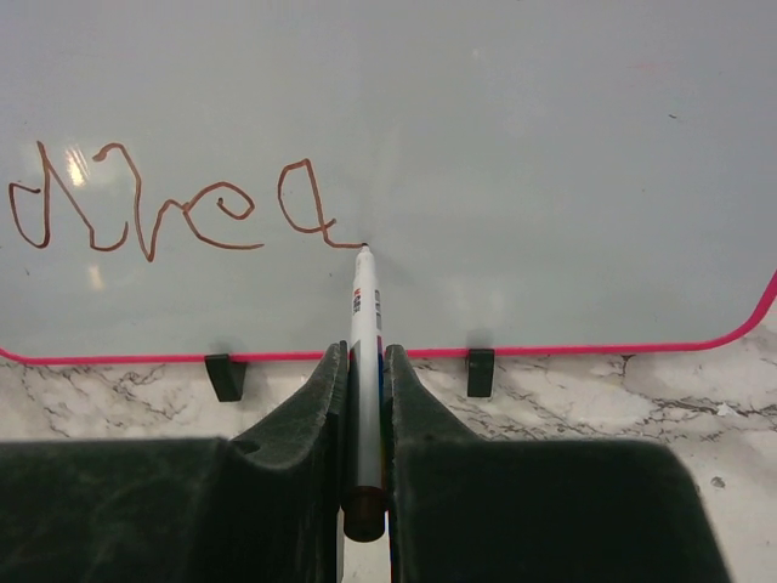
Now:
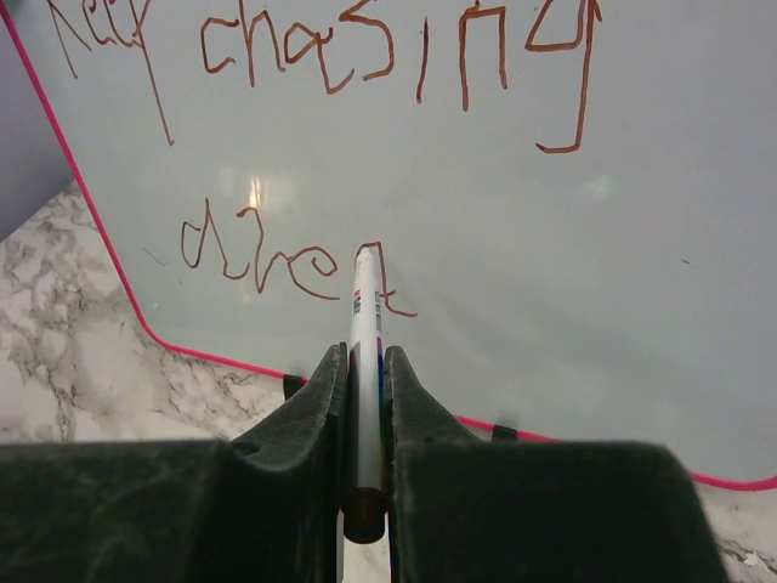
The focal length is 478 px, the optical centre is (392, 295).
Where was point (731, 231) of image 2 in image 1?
[726, 71]
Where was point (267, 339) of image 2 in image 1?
[172, 319]
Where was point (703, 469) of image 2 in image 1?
[672, 339]
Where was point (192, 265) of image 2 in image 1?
[39, 244]
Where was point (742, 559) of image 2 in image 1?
[715, 412]
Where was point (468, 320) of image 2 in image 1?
[430, 237]
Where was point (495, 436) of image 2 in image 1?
[473, 362]
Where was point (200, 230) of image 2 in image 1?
[41, 191]
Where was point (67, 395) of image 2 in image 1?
out of view
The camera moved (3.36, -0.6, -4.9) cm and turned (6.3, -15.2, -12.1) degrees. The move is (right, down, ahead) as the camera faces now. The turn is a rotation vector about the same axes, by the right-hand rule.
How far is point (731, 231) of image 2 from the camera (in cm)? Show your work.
In image 1: (726, 71)
Lens distortion: small
Corrected for the turn = (726, 71) rotated by (-6.3, 15.2, 12.1) degrees = (991, 185)
Disparity in x = 991 - 731 = 260 px
Pixels from centre = 991 - 392 = 599 px
Depth = (focal length × move right - pixels from centre × move ahead) / disparity = (478 × 3.36 - 599 × (-4.9)) / 260 = (1606.08 - (-2935.1)) / 260 = 4541.18 / 260 = 17.5 cm
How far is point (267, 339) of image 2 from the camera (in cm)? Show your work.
In image 1: (172, 319)
Lens distortion: small
Corrected for the turn = (172, 319) rotated by (-6.3, 15.2, 12.1) degrees = (305, 337)
Disparity in x = 305 - 267 = 38 px
Pixels from centre = 305 - 392 = -87 px
Depth = (focal length × move right - pixels from centre × move ahead) / disparity = (478 × 3.36 - (-87) × (-4.9)) / 38 = (1606.08 - 426.3) / 38 = 1179.78 / 38 = 31.0 cm
